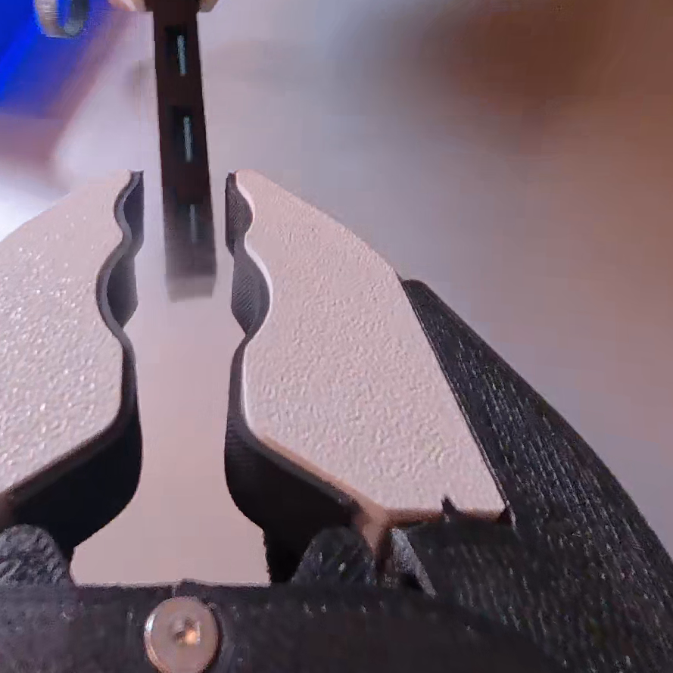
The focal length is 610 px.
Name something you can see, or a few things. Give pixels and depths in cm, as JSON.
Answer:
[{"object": "hub", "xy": [182, 122], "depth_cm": 13.0}, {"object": "table", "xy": [482, 200], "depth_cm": 24.0}]

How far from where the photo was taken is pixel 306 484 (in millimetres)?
72

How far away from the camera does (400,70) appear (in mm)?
266

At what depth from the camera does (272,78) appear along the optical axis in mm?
276

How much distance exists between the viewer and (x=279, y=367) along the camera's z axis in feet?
0.270

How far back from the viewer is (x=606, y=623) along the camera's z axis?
0.224 feet

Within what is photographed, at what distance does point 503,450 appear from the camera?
3.16 inches
